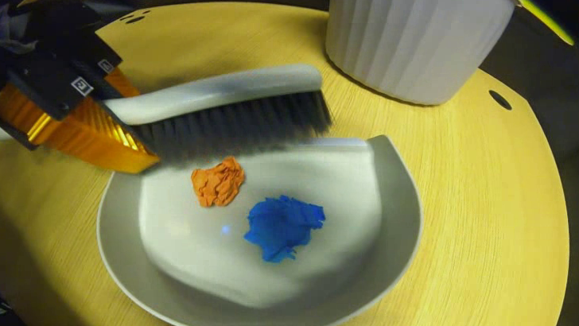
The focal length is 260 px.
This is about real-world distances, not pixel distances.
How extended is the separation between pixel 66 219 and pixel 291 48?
0.362m

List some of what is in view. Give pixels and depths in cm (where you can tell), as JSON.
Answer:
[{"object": "grey dustpan", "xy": [378, 239], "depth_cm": 15.5}, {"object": "white ribbed garbage bin", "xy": [410, 33]}, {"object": "crumpled orange scrap", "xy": [217, 181], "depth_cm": 17.4}, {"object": "broom", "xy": [235, 130], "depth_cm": 16.2}, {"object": "crumpled blue scrap", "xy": [281, 227], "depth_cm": 15.9}, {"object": "yellow tabletop", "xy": [482, 239]}]

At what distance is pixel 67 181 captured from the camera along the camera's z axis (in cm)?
19.0

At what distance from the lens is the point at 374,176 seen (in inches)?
7.27

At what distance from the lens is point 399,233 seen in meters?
0.143

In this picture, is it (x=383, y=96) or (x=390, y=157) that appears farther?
(x=383, y=96)

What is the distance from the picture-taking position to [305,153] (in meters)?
0.191

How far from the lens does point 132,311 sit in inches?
5.01

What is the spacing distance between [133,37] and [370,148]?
50.8 centimetres

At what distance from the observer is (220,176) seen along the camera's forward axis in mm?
176

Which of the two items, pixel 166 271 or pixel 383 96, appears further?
pixel 383 96

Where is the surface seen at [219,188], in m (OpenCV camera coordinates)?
(-0.049, 0.020, 0.173)

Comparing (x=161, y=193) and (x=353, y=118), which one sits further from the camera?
(x=353, y=118)

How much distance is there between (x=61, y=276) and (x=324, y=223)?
23.3 cm

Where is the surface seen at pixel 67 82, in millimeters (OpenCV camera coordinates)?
(-122, -64, 99)

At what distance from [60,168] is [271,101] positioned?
0.244 m

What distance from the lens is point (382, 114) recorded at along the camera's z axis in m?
0.253

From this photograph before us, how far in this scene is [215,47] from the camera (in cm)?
33.5
